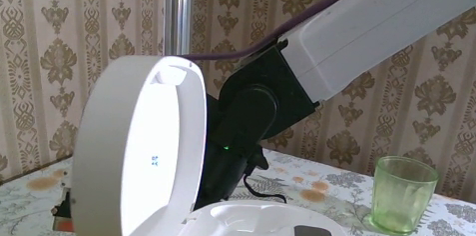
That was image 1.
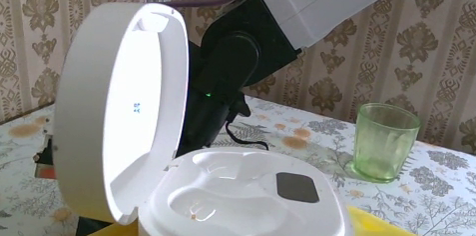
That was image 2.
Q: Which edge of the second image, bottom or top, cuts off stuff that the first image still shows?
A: top
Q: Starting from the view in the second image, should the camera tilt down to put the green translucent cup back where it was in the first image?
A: no
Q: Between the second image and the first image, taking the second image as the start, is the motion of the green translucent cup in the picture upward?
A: no
